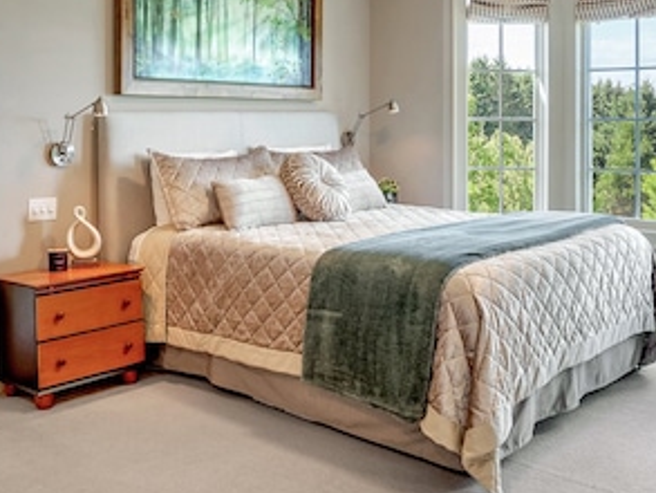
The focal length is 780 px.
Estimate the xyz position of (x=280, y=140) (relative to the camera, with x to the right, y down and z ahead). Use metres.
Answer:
(-0.31, -0.68, 4.94)

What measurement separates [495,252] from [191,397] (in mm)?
1576

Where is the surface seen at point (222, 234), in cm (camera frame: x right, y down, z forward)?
(-51, -6, 375)

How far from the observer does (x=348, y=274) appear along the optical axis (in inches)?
123

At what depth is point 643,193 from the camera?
5.27 m

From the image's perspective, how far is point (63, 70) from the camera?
3.88m

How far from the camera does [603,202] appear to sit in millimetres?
5412

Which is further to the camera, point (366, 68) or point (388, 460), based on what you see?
point (366, 68)

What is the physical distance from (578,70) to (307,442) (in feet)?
11.4

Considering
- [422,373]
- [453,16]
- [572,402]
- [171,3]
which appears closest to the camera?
[422,373]

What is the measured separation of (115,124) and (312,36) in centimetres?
174

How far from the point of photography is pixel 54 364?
3.51 metres

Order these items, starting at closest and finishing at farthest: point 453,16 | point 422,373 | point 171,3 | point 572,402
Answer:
1. point 422,373
2. point 572,402
3. point 171,3
4. point 453,16

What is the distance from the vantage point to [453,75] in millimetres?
5417

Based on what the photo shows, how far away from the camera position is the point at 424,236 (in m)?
3.47

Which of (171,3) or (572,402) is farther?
(171,3)

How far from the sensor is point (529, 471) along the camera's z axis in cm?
293

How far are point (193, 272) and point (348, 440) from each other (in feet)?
3.65

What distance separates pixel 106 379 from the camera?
3.91 meters

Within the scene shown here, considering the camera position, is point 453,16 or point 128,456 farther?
point 453,16

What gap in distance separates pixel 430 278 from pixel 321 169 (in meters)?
1.68

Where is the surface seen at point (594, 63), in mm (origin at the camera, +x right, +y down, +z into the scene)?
(1811, -1254, 5356)

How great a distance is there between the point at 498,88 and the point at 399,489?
350 centimetres
